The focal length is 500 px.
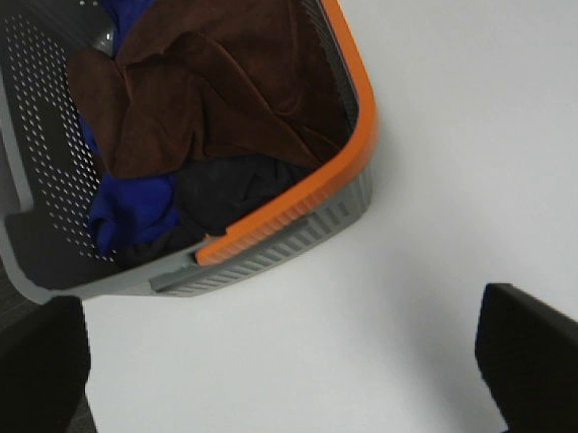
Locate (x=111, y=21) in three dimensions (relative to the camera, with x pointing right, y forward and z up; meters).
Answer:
(-0.202, 0.561, 0.222)

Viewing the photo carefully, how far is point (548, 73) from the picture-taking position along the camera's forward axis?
460mm

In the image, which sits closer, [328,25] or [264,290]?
[328,25]

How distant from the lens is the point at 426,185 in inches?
18.21

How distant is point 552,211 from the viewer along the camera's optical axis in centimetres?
43.4

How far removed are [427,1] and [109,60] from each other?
32.1cm

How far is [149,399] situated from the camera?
48.2 centimetres

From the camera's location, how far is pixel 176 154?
0.434 metres

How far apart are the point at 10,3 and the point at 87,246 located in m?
0.249

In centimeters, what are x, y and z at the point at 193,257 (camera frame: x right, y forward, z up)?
(-5.7, 30.0, -2.5)

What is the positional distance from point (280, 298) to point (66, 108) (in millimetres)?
281

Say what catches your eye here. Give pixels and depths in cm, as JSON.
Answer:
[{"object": "dark cloth", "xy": [235, 190], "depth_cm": 43.1}, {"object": "blue cloth", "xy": [130, 211], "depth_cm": 44.7}, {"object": "maroon towel", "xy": [211, 70], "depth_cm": 45.7}]

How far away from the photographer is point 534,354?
0.101m

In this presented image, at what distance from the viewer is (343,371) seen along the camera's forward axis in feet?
1.462

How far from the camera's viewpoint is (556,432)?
9.5 centimetres

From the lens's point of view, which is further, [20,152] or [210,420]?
[210,420]

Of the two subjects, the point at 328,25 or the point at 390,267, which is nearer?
the point at 328,25

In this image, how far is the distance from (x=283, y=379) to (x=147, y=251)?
16.7 cm
